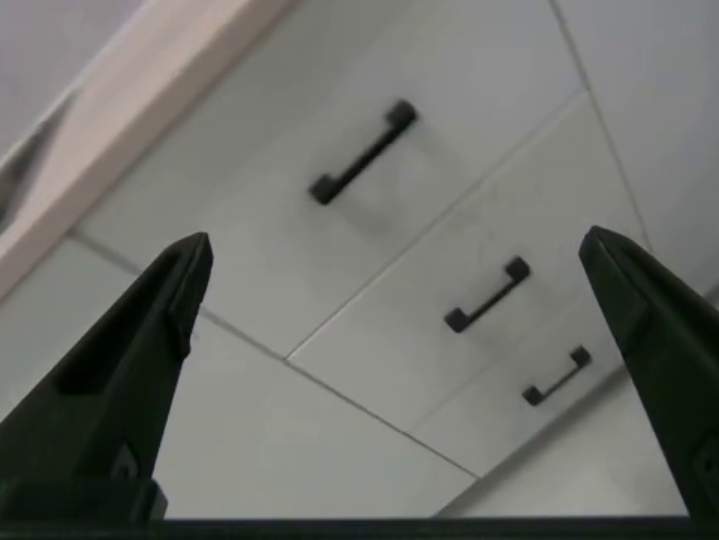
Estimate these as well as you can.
1. quick q: the drawer handles at (367, 156) farther from cam than the surface at (686, 401)? (yes/no)
yes
2. Which sits further from the lens, the surface at (438, 182) or the surface at (635, 437)?
surface at (635, 437)
3. How long would a straight line from the drawer handles at (367, 156) to the surface at (279, 272) be? Report lengths in inches.
4.7
4. For the surface at (228, 117) and the surface at (279, 272), whose distance to the camera is larger?
surface at (279, 272)
5. The surface at (96, 276) vs the surface at (343, 399): is the first one nearer the camera? (yes/no)
yes
6. distance from the surface at (96, 276) to the surface at (438, 182)? Report lengths in inches.
10.9
7. If you stretched a string from the surface at (686, 401) straight to the surface at (635, 437), how long would it be? Report lengths in inches.
29.0
